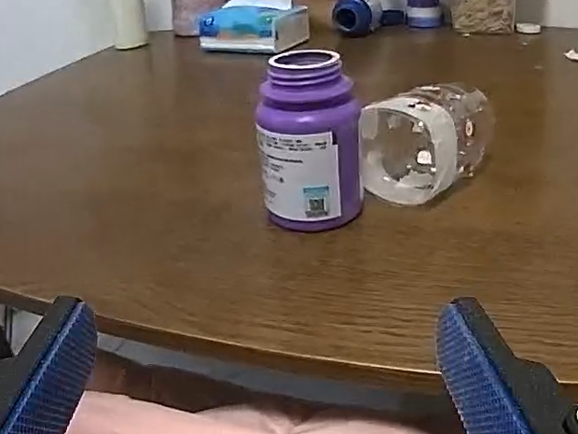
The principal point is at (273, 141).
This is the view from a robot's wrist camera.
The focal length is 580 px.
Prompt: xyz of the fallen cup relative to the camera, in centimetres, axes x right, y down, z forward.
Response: (9.7, -0.3, 34.4)

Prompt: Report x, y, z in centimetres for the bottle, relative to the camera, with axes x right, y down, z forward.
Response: (2.4, -0.4, 32.0)

